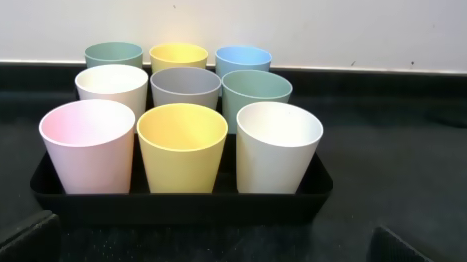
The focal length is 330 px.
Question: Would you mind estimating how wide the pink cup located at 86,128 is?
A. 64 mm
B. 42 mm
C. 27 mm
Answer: A

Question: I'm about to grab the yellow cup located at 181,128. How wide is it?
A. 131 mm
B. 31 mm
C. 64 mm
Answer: C

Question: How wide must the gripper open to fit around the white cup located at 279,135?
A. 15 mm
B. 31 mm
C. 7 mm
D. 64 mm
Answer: D

